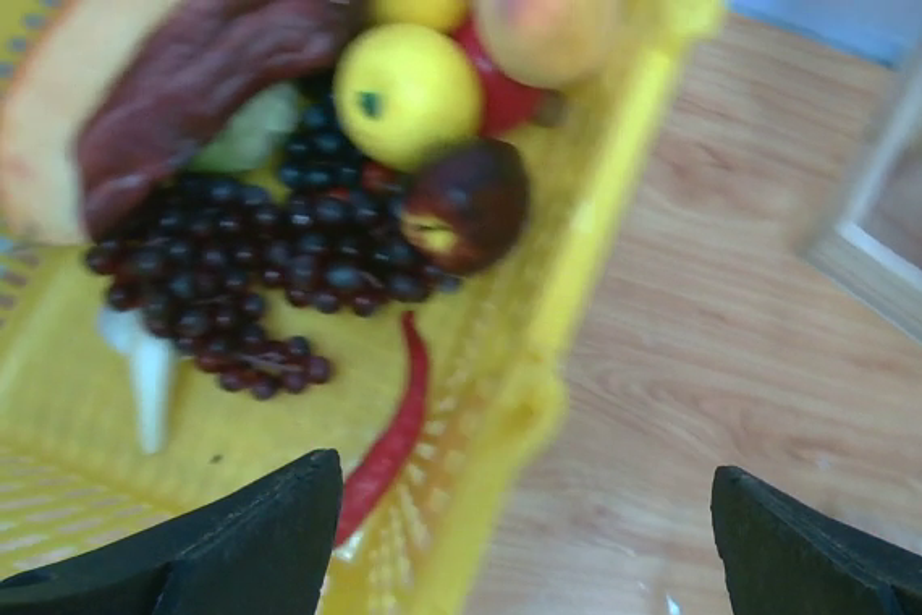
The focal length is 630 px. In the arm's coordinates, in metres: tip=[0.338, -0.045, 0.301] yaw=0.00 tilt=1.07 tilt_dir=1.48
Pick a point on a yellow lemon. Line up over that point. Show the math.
Yellow lemon: at (408, 88)
Spot straight below the gripper: (499, 482)
Gap right in the picture ≈ -0.043 m
Gap up in the picture ≈ 0.218 m
Picture right, in the arm's axes = (cos(yaw), sin(yaw)) = (cos(0.00), sin(0.00)) = (1.000, 0.000)
Picture up, in the arm's axes = (-sin(yaw), cos(yaw)) = (0.000, 1.000)
Move = gap right × picture right + gap up × picture up = -0.043 × (1.000, 0.000) + 0.218 × (0.000, 1.000) = (-0.043, 0.218) m
Target = tip + move = (0.338, -0.045) + (-0.043, 0.218) = (0.295, 0.173) m
Length of the move = √((-0.043)² + 0.218²) = 0.222 m
Already lined up (within 0.02 m)? 0.222 ≥ 0.02, so no
